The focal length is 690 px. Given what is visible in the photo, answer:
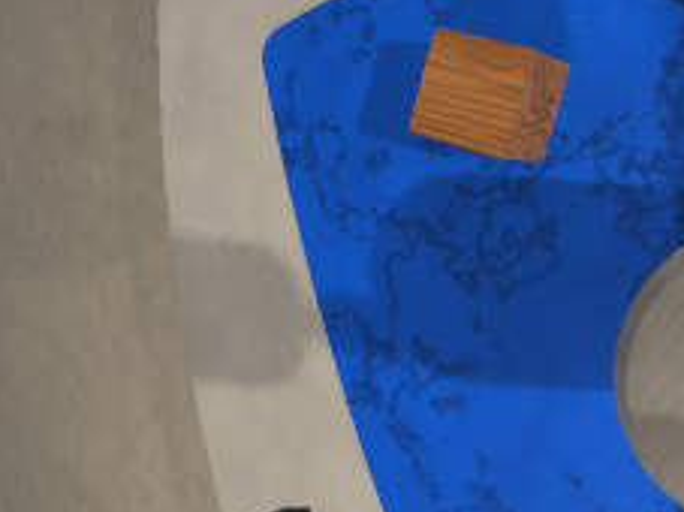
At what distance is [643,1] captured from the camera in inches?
8.80

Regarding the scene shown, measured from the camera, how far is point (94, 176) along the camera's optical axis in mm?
1839

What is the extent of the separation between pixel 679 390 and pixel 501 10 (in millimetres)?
182

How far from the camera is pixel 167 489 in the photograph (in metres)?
1.831

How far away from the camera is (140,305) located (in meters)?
1.766

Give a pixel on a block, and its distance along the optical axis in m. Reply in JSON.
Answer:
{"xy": [489, 94], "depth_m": 0.225}

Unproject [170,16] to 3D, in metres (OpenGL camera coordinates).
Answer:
(-0.108, 0.137, -0.385)

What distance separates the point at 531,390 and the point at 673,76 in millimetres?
137

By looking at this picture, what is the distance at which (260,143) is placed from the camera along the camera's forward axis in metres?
0.347

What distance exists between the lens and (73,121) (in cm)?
189.1

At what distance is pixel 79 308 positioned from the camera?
196.9cm

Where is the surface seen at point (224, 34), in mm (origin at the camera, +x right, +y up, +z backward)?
(-68, 117, -357)

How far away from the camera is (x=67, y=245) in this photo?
6.466ft
